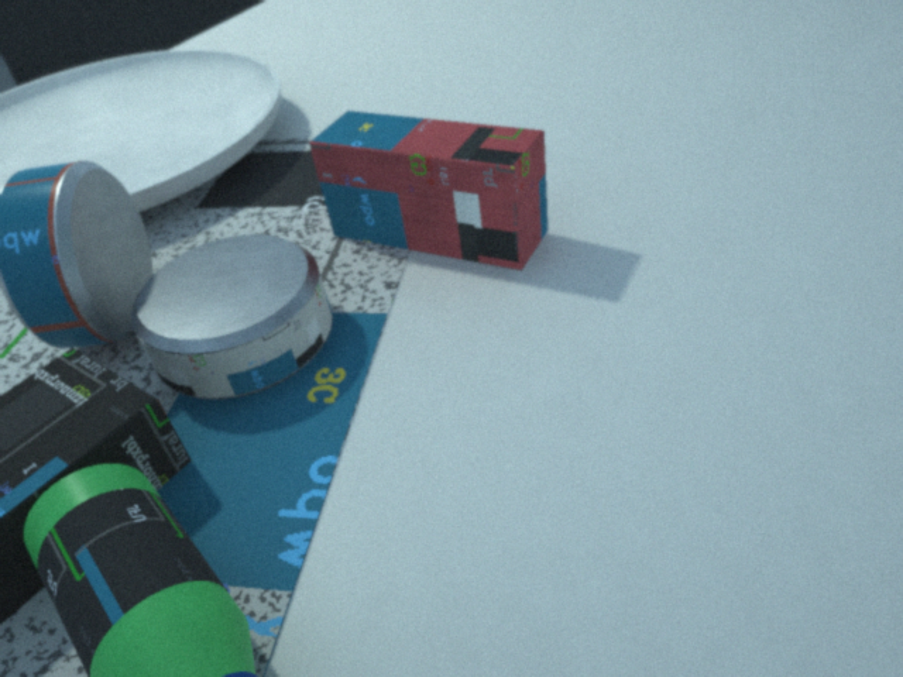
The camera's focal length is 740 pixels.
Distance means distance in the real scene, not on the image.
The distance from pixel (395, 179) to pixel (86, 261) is 14.6 cm.
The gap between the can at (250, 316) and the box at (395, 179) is 4.7 cm.
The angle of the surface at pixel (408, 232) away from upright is 0°.
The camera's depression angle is 41°.
